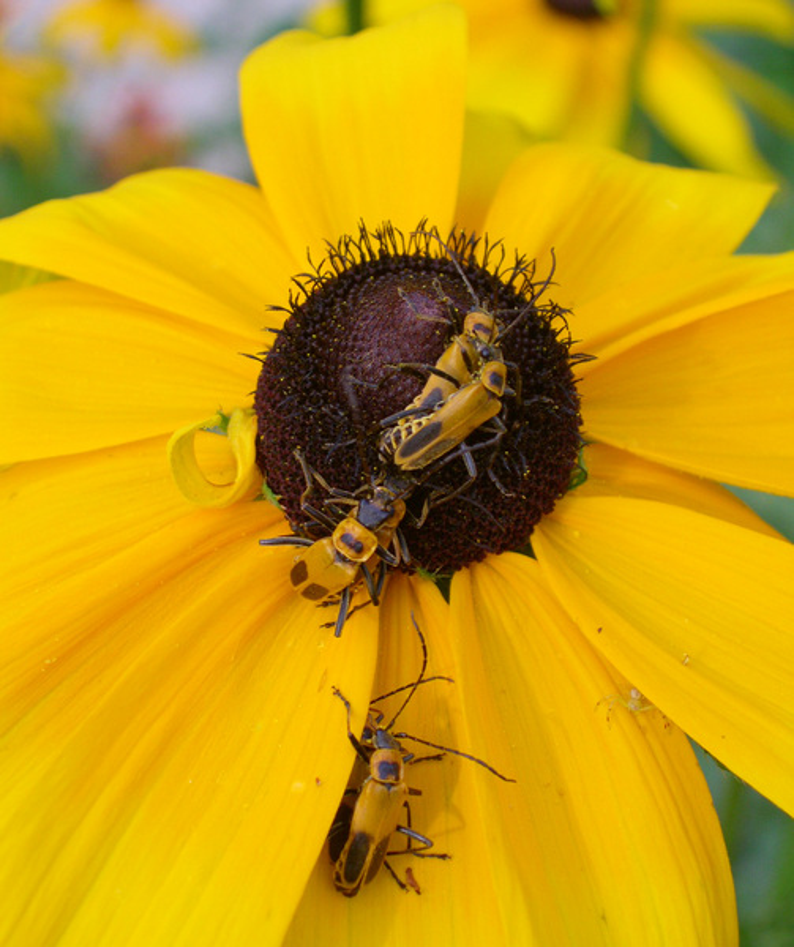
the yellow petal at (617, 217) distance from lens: 12.9 centimeters
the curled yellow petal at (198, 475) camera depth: 10.7 centimeters
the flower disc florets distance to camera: 10.6 centimeters
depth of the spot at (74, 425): 11.5 centimeters
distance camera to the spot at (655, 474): 11.8 centimeters
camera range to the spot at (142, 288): 11.8 centimeters
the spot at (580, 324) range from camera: 11.9 centimeters
